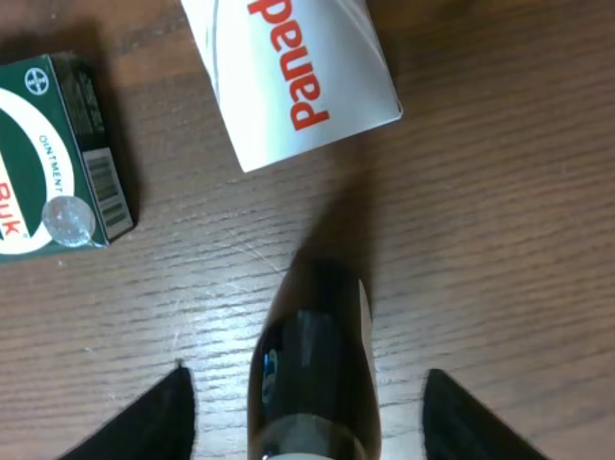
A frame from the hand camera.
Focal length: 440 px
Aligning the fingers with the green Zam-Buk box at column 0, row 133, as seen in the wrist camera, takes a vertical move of 45 mm up.
